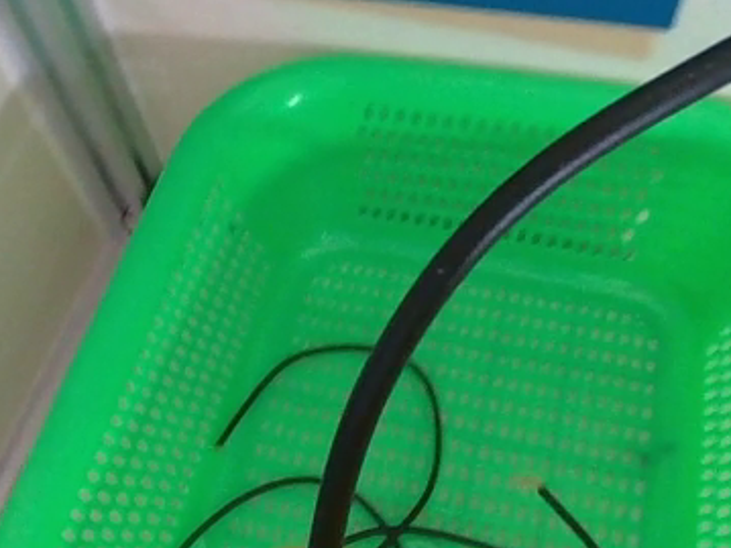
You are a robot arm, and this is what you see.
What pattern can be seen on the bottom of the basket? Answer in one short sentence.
It has rows of small holes.

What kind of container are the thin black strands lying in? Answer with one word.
Basket

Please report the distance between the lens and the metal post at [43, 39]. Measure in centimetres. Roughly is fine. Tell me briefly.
It's 37cm away.

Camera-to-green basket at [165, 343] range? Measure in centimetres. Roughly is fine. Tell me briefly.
About 31cm from the camera.

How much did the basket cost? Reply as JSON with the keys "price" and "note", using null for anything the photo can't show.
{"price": null, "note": "The photo doesn't show what the basket cost."}

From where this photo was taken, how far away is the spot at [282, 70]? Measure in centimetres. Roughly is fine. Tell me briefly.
36cm.

